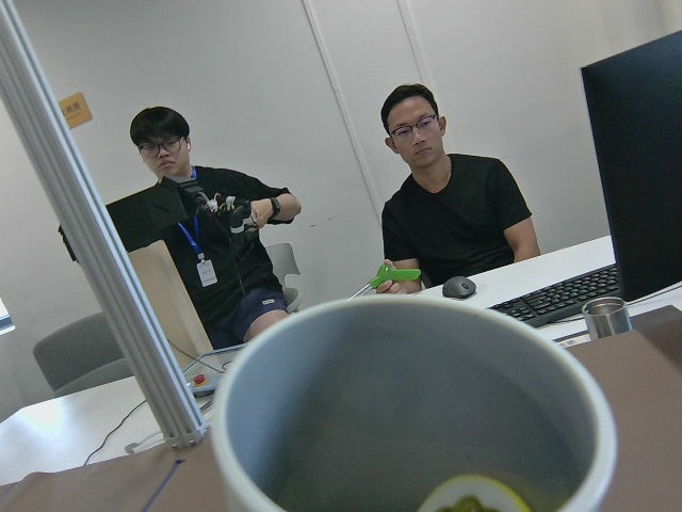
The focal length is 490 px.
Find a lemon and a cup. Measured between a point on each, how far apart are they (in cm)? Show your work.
Lemon: at (498, 496), depth ≈ 14.8 cm
Cup: at (366, 400), depth ≈ 16.1 cm
Offset in the image plane ≈ 4.7 cm
Depth offset = 16.1 − 14.8 = 1.3 cm
Total distance = √(offset in the image plane² + depth offset²) = √(4.7² + 1.3²) = 4.9 cm
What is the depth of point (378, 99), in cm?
245.2
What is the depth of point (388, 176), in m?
2.540
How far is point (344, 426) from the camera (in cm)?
16.1
